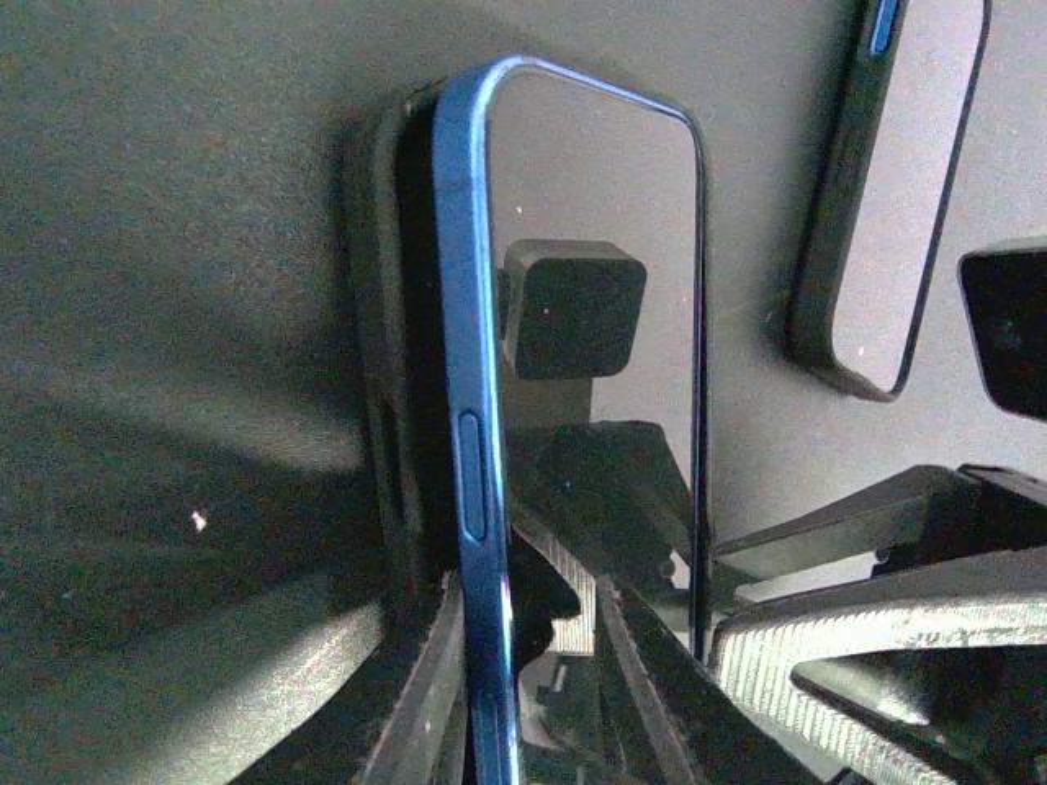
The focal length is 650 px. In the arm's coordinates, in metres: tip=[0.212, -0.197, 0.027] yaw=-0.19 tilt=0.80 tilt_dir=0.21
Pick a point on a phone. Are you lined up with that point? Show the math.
Phone: at (568, 179)
Going straight down, the gripper lands at: (528, 619)
Gap right in the picture ≈ 0.013 m
Gap up in the picture ≈ 0.066 m
Picture right, in the arm's axes = (cos(yaw), sin(yaw)) = (cos(-0.19), sin(-0.19)) = (0.982, -0.189)
Picture up, in the arm's axes = (-sin(yaw), cos(yaw)) = (0.189, 0.982)
Move = gap right × picture right + gap up × picture up = 0.013 × (0.982, -0.189) + 0.066 × (0.189, 0.982) = (0.025, 0.062) m
New position = tip + move = (0.212, -0.197) + (0.025, 0.062) = (0.237, -0.135) m
Length of the move = √(0.025² + 0.062²) = 0.067 m
Lined up (within 0.02 m)? 0.067 ≥ 0.02, so no
